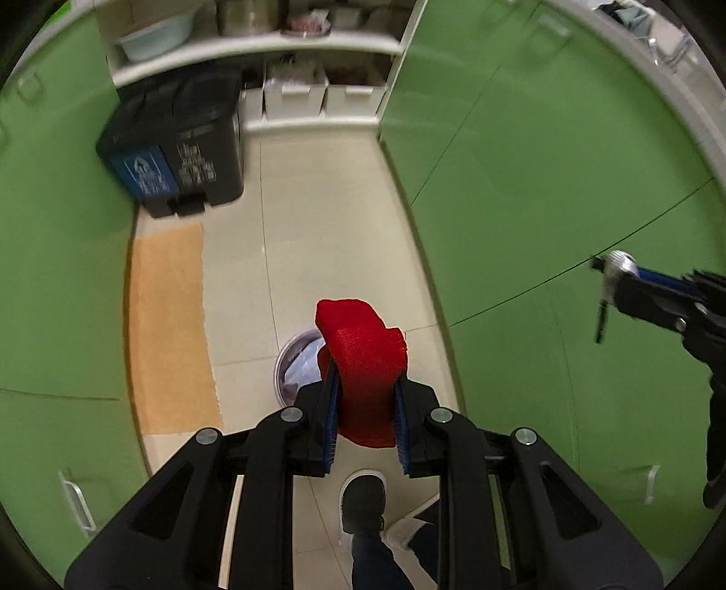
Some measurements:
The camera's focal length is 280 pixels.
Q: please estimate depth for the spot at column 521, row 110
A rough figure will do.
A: ~14 in
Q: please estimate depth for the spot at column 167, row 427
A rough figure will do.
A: ~22 in
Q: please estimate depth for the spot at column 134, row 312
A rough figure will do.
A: ~25 in
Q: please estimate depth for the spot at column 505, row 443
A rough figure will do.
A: ~3 in
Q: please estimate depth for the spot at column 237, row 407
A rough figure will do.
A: ~25 in
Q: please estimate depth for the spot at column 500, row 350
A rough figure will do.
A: ~22 in
